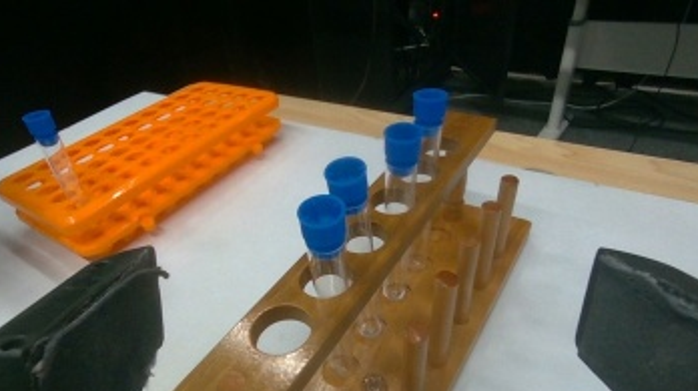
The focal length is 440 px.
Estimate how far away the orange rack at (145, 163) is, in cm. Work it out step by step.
Physical size ≈ 24.4 cm
Edges: (32, 228), (276, 106)
Size in pixels = √((276 − 32)² + (228 − 106)²) = 273 px
Distance = focal length × physical size / size in pixels = 440 × 24.4 / 273 = 39.3 cm
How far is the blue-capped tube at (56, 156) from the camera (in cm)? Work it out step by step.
Physical size ≈ 6.8 cm
Edges: (34, 112), (79, 202)
Size in pixels = √((79 − 34)² + (202 − 112)²) = 101 px
Distance = focal length × physical size / size in pixels = 440 × 6.8 / 101 = 29.6 cm
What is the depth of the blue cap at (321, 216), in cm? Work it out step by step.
Physical size ≈ 2.1 cm
Edges: (319, 195), (325, 255)
Size in pixels = √((325 − 319)² + (255 − 195)²) = 60 px
Distance = focal length × physical size / size in pixels = 440 × 2.1 / 60 = 15.4 cm
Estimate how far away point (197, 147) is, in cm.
37.7
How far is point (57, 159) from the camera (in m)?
0.294
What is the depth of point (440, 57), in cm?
193.9
